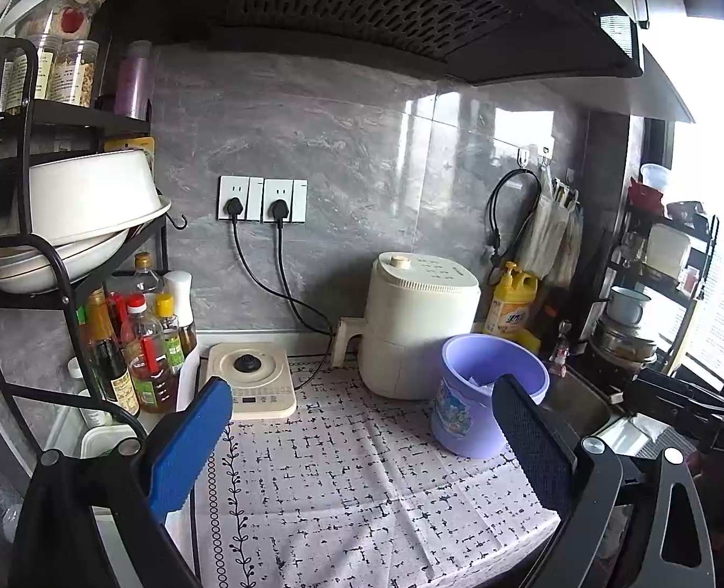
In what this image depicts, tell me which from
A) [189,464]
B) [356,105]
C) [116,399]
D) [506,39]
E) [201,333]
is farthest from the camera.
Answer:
[201,333]

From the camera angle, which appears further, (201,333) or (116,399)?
(201,333)

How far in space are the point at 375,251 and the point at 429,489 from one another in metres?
0.51

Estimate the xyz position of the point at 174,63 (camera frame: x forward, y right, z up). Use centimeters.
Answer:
(43.0, -35.5, 43.5)

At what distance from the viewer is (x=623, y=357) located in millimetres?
646

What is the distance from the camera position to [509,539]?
346 mm

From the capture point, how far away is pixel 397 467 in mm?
480

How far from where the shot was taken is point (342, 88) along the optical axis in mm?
563

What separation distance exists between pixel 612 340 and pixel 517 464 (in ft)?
1.59

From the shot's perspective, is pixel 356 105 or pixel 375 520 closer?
pixel 375 520

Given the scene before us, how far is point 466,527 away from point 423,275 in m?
0.44

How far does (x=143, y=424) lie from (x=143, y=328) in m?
0.18

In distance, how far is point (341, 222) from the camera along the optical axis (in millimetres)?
684

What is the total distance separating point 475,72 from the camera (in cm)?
53.6

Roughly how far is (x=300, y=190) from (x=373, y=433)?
481 mm

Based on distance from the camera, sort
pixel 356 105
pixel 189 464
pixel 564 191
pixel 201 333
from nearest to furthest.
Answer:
pixel 189 464, pixel 356 105, pixel 201 333, pixel 564 191

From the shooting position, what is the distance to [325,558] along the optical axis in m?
0.32

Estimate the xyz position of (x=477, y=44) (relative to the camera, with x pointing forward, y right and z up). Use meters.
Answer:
(0.404, 0.194, 0.414)

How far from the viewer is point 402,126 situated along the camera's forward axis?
63.4 centimetres

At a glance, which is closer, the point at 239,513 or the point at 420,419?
the point at 239,513

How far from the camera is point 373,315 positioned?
0.62 m

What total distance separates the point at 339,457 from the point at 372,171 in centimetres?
55.4

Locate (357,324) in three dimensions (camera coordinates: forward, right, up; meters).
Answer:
(0.660, -0.009, -0.060)
